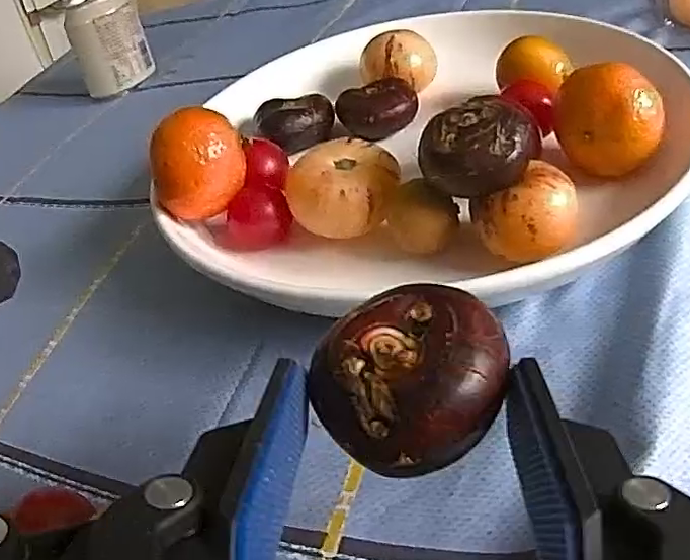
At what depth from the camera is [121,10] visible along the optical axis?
46.5cm

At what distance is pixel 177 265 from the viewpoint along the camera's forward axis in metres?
0.288

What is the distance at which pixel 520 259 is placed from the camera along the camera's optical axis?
0.210 m

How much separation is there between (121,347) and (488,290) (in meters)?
0.158

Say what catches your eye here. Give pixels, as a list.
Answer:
- dark brown water chestnut (410, 379)
- bowl (314, 280)

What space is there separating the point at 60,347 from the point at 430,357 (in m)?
0.208

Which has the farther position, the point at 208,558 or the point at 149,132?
the point at 149,132

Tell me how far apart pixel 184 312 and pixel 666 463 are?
0.195 meters

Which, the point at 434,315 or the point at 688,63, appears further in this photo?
the point at 688,63

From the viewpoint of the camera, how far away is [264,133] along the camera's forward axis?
0.317m

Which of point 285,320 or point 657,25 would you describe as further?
point 657,25

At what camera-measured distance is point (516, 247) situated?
20.7 cm

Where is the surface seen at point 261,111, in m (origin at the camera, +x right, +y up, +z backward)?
(-0.046, 0.090, -0.324)

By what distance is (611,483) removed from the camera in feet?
0.259

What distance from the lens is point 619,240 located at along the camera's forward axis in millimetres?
180

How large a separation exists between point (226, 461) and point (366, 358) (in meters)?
0.039

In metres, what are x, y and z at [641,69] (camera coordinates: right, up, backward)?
(0.150, 0.106, -0.276)

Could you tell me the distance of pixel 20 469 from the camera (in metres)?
0.213
